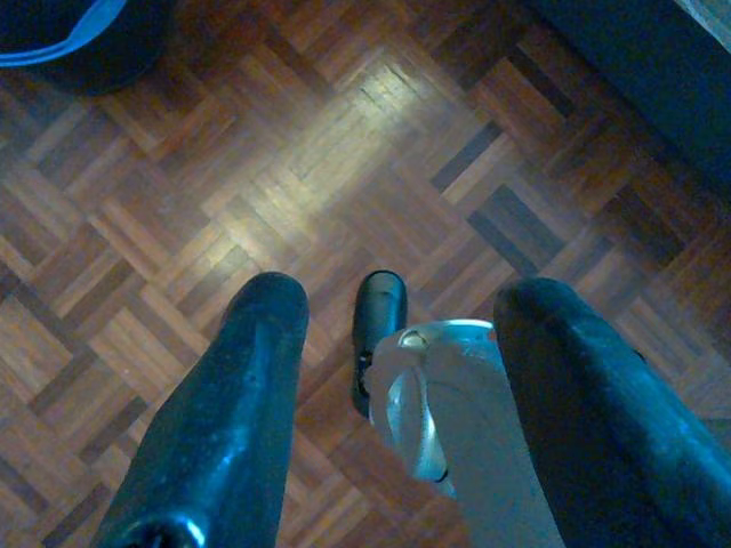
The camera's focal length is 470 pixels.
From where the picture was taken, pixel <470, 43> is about 64.7 cm away.
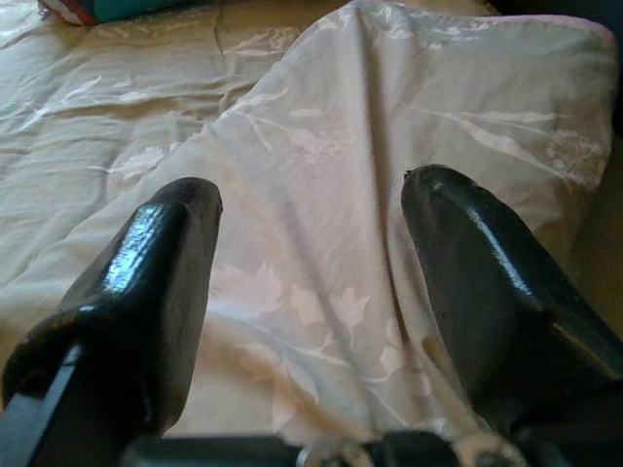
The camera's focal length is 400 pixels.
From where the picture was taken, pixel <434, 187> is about 8.4 cm away.
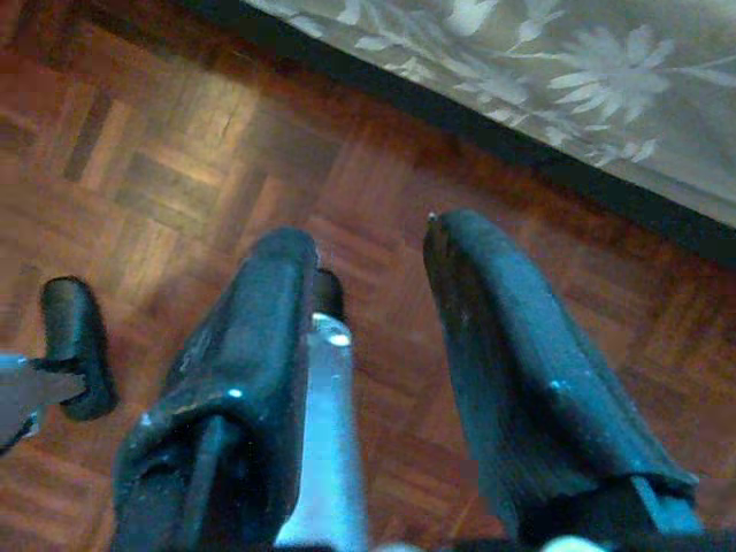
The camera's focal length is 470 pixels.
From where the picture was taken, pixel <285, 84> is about 62.9 cm away.
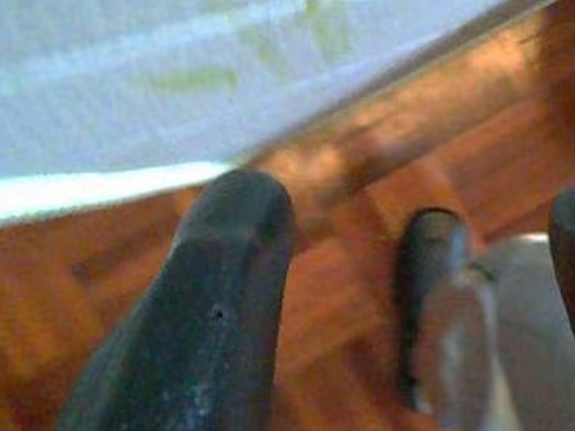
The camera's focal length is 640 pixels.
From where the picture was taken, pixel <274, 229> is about 9.2 cm away.
